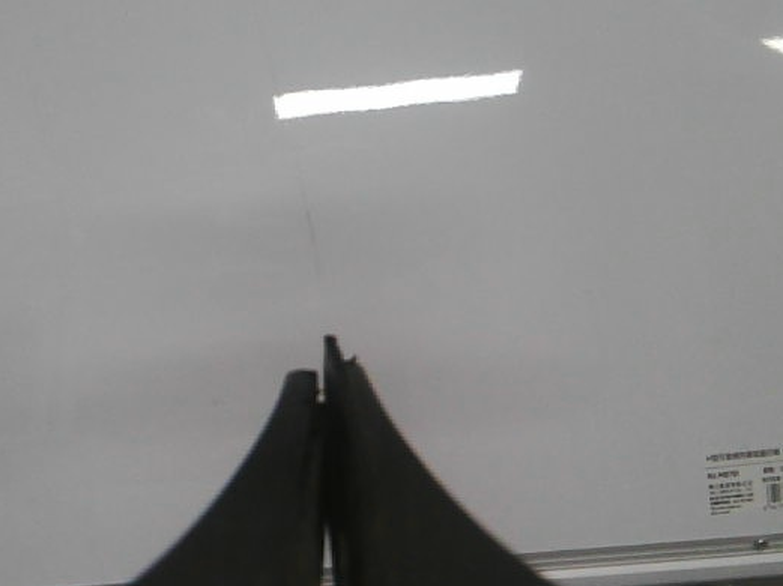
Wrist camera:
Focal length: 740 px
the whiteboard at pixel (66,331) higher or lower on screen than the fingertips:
higher
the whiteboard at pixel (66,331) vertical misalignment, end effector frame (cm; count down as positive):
+8.8
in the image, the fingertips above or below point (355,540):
above
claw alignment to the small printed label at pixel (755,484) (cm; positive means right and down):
(+18.8, +15.1)
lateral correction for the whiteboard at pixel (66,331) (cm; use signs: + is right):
-11.3
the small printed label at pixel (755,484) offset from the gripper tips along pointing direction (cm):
16.9
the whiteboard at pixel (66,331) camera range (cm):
32.5
